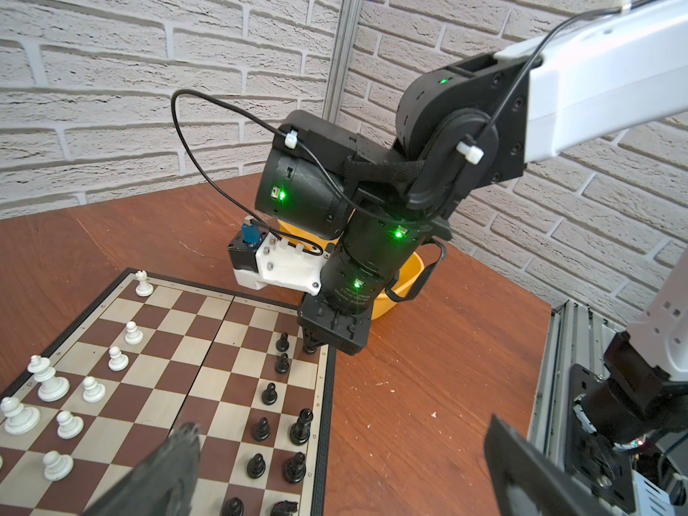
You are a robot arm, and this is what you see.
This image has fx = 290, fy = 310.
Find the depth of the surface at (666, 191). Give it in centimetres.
51.1 cm.
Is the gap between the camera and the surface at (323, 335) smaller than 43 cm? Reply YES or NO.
YES.
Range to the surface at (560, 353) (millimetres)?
515 mm.
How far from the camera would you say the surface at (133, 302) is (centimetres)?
35.2 cm.
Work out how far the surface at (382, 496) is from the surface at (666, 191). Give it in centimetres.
66.3 cm.
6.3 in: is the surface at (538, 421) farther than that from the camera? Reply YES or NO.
YES.
